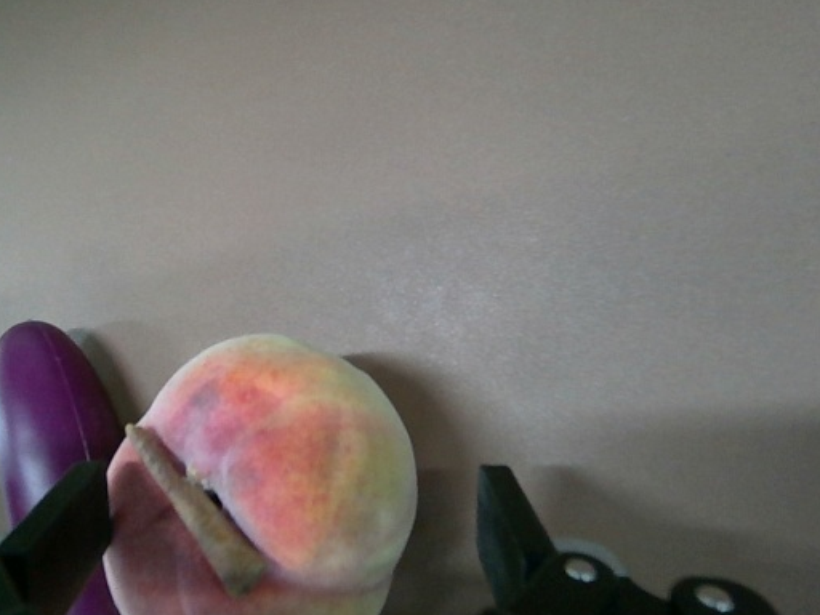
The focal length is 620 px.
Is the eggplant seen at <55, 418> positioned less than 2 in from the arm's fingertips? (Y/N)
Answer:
N
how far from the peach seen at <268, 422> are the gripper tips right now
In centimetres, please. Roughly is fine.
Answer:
4
